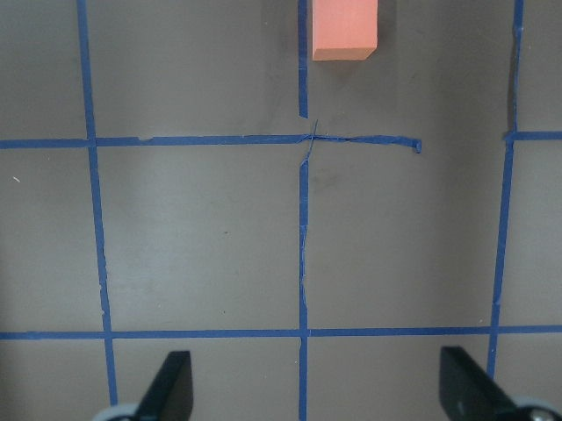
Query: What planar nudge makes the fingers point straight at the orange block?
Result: 1.8in to the right; 8.5in up
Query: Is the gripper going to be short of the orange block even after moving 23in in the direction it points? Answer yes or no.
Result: no
